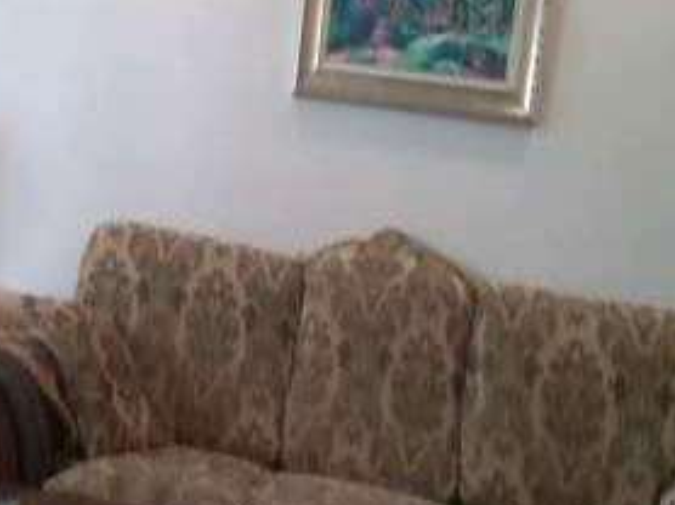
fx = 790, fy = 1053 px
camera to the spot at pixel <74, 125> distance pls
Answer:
Close to 2.84 m.
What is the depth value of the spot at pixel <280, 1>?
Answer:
It's 2.82 m away.
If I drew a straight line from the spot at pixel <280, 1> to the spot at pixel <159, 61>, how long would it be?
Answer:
approx 0.45 m
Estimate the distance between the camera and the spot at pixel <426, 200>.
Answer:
Somewhere near 2.77 m.
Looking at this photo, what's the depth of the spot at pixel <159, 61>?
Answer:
Looks like 2.83 m.
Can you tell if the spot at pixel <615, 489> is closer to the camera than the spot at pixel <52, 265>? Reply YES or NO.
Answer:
YES
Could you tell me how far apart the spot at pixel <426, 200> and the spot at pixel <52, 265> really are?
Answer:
About 1.35 m, straight-line.
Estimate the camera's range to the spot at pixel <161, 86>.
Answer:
Close to 2.83 m.
